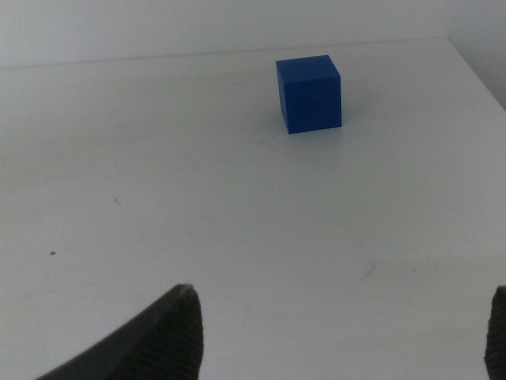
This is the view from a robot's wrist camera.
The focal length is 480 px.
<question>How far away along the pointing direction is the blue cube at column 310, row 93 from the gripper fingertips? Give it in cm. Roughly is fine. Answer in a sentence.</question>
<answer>Along the gripper's pointing direction, the blue cube at column 310, row 93 lies ahead of the fingertips by 33 cm.</answer>
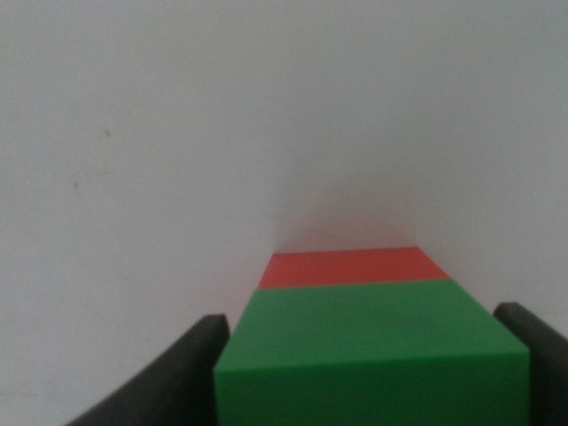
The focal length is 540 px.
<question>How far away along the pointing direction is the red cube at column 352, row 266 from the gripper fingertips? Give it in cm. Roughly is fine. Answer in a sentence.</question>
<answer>Along the gripper's pointing direction, the red cube at column 352, row 266 lies ahead of the fingertips by 4 cm.</answer>
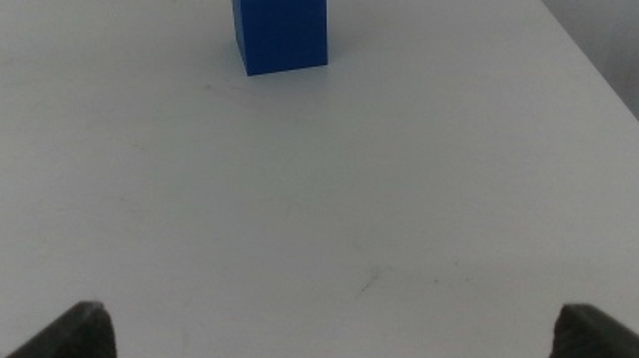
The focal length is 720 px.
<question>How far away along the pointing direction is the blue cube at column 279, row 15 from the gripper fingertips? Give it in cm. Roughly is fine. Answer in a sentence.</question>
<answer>Along the gripper's pointing direction, the blue cube at column 279, row 15 lies ahead of the fingertips by 33 cm.</answer>
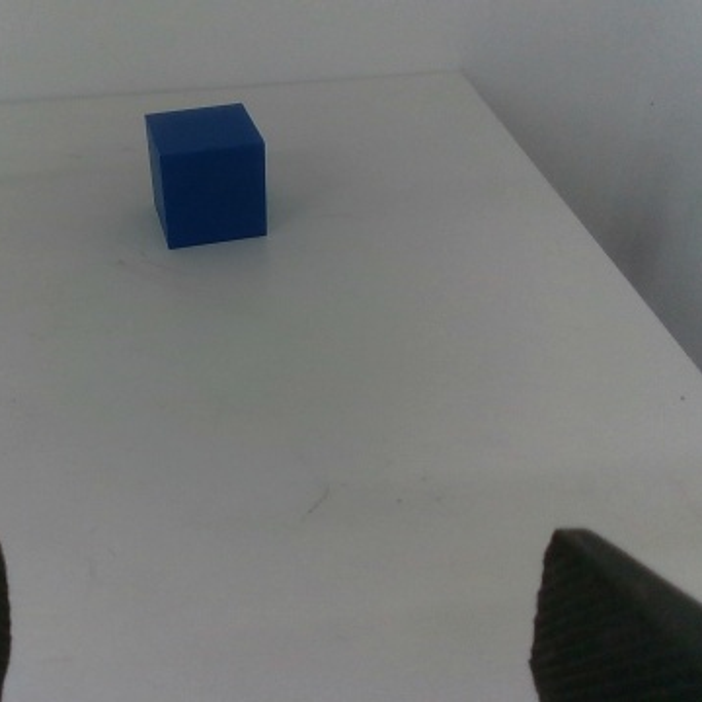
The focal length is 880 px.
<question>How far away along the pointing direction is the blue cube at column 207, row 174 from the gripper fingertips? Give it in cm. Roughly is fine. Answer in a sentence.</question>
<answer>Along the gripper's pointing direction, the blue cube at column 207, row 174 lies ahead of the fingertips by 33 cm.</answer>
